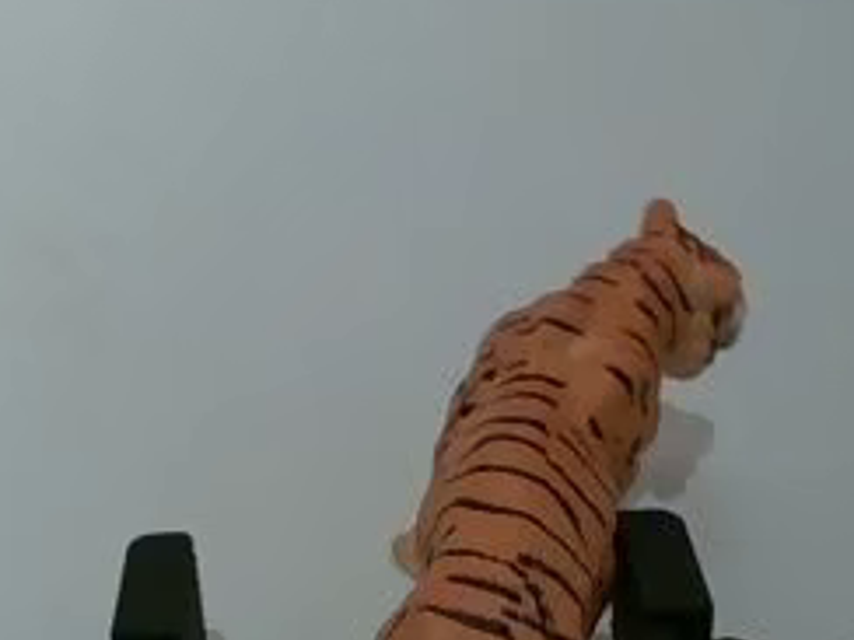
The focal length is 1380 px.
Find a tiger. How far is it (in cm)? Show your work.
Location: (554, 414)
Opposite edges: (428, 492), (611, 561)
Apparent size = √((611 - 428)² + (561 - 492)²) = 196 px
Real size ≈ 2.4 cm
Depth = focal length × real size / apparent size = 1380 × 2.4 / 196 = 16.9 cm
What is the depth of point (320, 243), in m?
0.264
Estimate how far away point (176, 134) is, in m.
0.276
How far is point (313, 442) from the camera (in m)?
0.238
